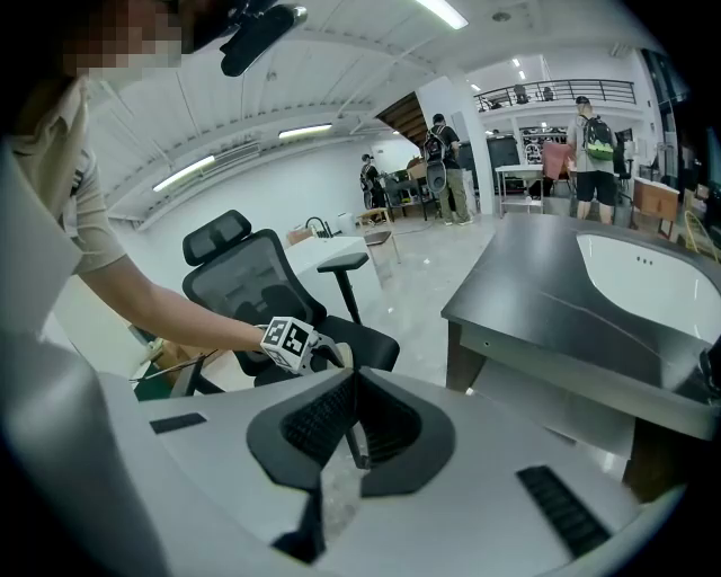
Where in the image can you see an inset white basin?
(641, 271)

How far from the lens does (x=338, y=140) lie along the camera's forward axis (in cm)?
377.8

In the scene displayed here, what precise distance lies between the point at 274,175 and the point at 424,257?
13.154ft

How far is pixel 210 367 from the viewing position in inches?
59.04

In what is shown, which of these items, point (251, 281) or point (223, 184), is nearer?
point (251, 281)

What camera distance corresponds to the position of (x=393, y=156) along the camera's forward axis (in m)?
4.94

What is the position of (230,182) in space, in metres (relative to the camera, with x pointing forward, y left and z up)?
(3.015, 3.010, 2.389)

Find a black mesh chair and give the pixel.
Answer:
(242,289)

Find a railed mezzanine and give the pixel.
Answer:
[553,89]

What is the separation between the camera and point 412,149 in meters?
5.24

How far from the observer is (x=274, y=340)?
28.2 centimetres

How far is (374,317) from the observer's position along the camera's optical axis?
1.41 meters

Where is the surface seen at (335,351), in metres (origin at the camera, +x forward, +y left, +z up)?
(0.414, 0.065, -0.166)

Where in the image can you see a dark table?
(531, 283)

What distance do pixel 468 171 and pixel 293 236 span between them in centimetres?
374.4

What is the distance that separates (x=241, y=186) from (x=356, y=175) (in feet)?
10.31

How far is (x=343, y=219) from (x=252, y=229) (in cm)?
235.0

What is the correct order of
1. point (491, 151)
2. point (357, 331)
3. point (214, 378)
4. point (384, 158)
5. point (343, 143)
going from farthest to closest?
point (384, 158) > point (343, 143) > point (491, 151) > point (214, 378) > point (357, 331)

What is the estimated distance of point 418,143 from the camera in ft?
13.14

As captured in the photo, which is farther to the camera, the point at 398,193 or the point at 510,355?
the point at 398,193

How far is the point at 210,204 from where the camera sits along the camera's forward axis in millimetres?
2925
